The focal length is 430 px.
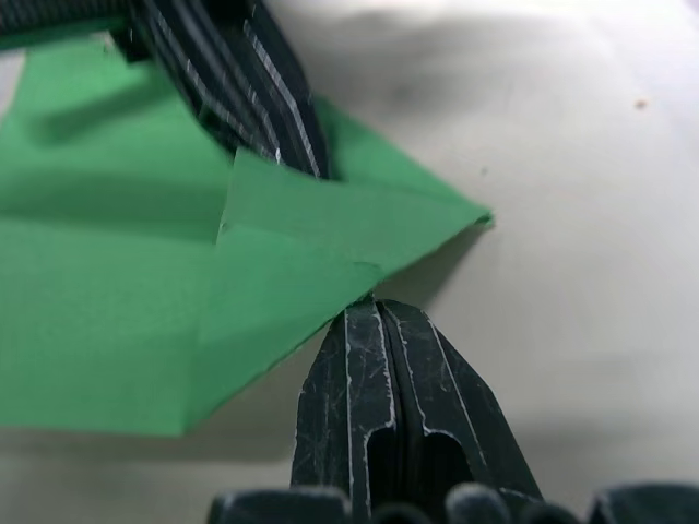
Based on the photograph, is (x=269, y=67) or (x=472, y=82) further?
(x=472, y=82)

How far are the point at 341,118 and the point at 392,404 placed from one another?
104mm

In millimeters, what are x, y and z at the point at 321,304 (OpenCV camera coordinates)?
(-6, 10, 98)

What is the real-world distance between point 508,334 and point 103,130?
0.143m

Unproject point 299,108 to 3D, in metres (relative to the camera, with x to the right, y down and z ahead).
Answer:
(-0.014, -0.041, 0.117)

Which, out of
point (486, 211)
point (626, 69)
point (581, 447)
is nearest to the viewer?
point (581, 447)

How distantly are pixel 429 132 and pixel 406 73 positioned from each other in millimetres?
28

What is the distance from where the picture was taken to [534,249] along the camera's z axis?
0.121m

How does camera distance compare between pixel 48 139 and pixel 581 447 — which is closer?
pixel 581 447

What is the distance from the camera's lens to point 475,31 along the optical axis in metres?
0.165

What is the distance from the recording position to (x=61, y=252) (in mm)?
117

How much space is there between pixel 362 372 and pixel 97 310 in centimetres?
7.8

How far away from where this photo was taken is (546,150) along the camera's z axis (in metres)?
0.139

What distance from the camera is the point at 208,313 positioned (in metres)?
0.102

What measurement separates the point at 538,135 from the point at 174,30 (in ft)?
0.377

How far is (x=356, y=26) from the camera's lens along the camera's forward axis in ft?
0.532

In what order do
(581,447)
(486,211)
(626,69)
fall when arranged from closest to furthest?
(581,447), (486,211), (626,69)

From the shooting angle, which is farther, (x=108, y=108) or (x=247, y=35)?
(x=108, y=108)

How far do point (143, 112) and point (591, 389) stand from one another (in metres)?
0.160

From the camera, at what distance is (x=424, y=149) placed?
0.136 meters

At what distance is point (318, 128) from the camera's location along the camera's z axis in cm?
12.1

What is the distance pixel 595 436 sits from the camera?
0.099m

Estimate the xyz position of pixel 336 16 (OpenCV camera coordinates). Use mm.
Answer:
(-5, -94, 165)
